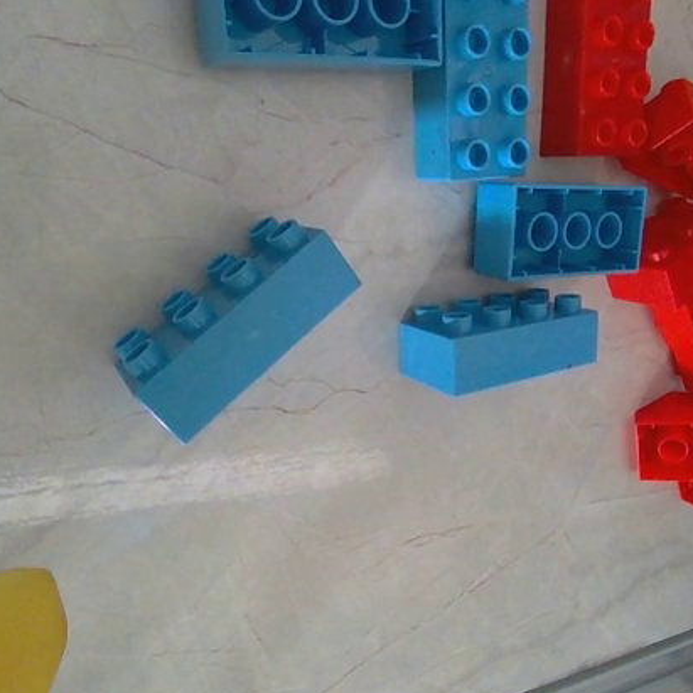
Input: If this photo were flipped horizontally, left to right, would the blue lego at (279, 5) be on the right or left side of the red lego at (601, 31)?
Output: right
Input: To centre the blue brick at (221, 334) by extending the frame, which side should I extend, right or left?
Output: left
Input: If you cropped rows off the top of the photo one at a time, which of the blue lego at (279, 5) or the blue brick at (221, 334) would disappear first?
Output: the blue lego
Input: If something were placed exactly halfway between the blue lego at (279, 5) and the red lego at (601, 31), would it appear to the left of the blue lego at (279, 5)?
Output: no
